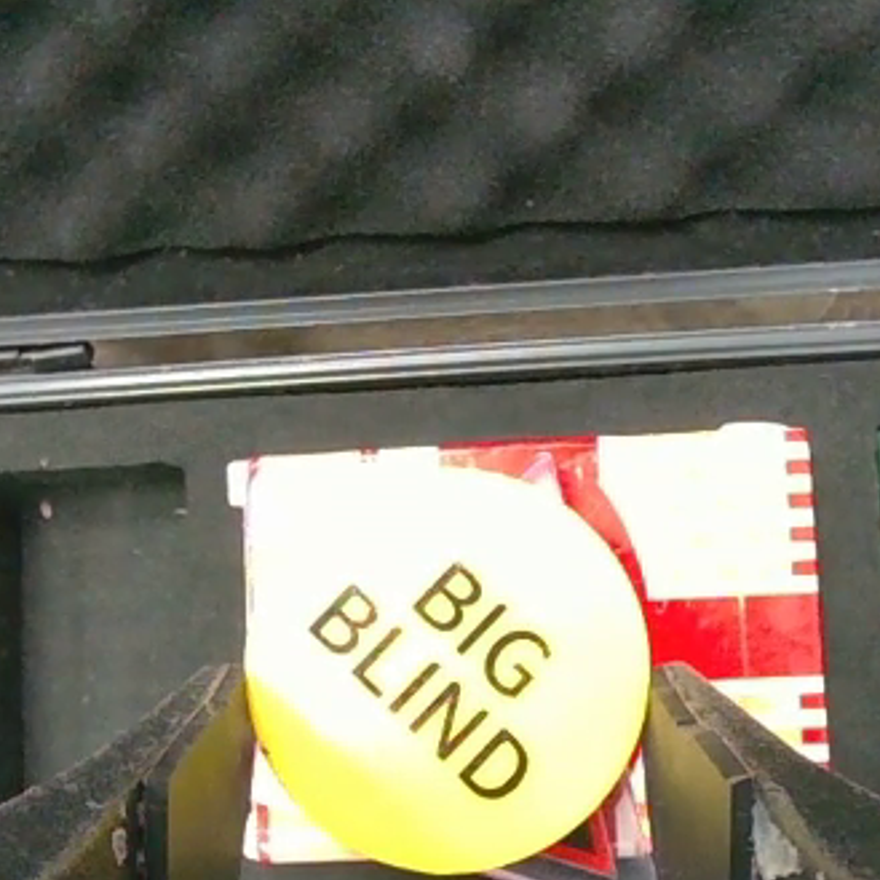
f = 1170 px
The yellow disc is at a depth of 144 mm.
For the yellow disc, the width is 49 mm.
